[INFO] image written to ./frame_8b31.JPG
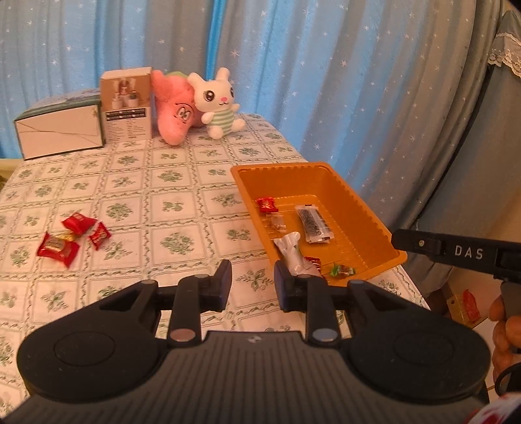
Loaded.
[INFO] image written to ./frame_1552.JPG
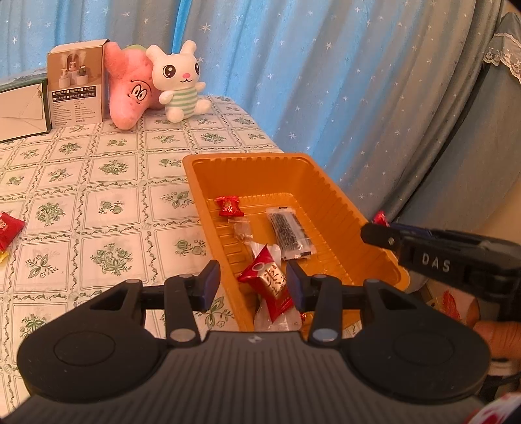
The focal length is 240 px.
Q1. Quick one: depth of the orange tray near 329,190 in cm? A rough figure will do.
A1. About 36 cm

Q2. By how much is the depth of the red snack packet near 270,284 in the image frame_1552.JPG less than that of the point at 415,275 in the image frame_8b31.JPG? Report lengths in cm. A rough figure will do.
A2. 89 cm

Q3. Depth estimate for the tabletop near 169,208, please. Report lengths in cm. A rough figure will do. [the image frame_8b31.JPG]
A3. About 42 cm

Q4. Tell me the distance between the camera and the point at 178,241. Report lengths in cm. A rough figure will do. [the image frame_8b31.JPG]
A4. About 37 cm

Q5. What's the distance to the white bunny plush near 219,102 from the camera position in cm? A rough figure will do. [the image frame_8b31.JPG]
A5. About 59 cm

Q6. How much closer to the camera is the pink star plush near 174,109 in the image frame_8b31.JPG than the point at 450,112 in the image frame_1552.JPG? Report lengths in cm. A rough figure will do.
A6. 21 cm

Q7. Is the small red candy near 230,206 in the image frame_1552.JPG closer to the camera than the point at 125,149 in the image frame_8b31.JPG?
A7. Yep

